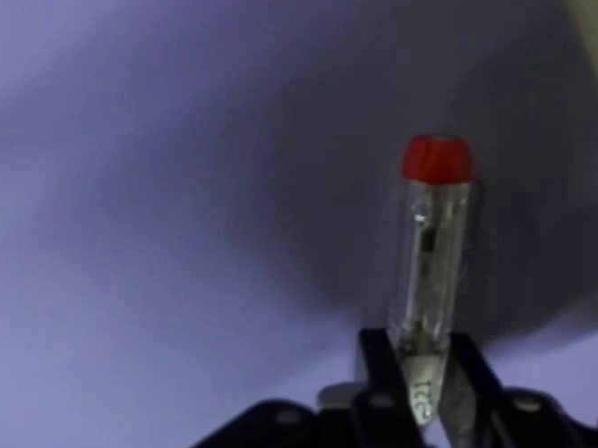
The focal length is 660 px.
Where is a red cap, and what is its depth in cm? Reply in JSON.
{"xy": [437, 155], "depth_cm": 14.5}
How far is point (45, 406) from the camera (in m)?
0.189
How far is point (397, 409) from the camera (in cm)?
12.5
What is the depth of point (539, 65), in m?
0.153
